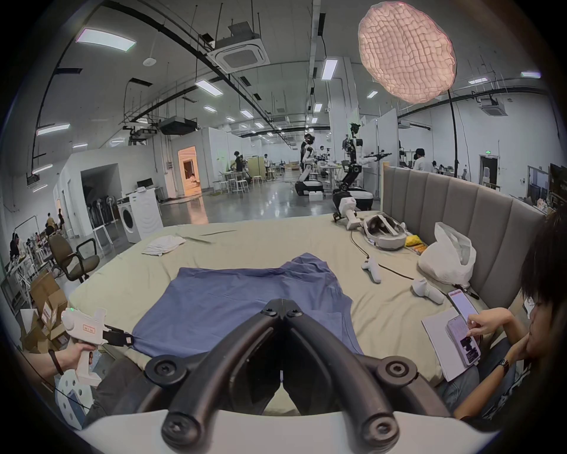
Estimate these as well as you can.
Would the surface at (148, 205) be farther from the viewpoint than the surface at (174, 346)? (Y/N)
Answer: Y.
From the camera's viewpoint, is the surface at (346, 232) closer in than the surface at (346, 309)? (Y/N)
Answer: N.
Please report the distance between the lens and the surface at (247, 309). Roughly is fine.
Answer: 463 millimeters.
